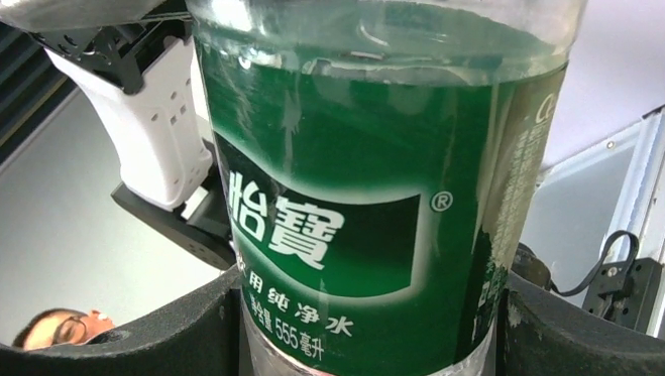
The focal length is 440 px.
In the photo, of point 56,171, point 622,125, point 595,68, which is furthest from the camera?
point 56,171

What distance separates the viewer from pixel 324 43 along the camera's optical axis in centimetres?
5.6

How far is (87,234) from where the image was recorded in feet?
8.429

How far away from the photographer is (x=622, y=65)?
1.378 feet

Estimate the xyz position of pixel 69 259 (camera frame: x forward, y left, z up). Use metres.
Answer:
(2.508, 1.443, -0.397)

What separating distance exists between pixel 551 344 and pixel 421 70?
51 mm

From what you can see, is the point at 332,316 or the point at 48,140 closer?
the point at 332,316

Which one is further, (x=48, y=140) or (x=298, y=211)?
(x=48, y=140)

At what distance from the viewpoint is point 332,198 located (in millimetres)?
64

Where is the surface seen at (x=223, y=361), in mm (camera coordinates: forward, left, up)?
(95, 23, -37)

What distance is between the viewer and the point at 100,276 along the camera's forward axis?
2.494 m

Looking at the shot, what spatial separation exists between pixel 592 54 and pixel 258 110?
1.571 feet

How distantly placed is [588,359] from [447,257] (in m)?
0.025

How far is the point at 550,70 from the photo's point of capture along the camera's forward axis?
0.062m

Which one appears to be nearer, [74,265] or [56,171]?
[74,265]

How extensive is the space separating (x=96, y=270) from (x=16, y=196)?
0.624 m

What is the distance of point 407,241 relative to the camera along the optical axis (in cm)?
6.6

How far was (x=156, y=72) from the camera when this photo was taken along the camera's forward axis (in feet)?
0.863

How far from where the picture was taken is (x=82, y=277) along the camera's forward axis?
2.480 meters

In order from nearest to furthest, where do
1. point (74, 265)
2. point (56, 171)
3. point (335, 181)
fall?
1. point (335, 181)
2. point (74, 265)
3. point (56, 171)

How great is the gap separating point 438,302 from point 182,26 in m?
0.244

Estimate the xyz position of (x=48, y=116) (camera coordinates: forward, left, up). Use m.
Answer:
(2.726, 1.662, 0.419)

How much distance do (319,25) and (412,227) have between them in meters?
0.031
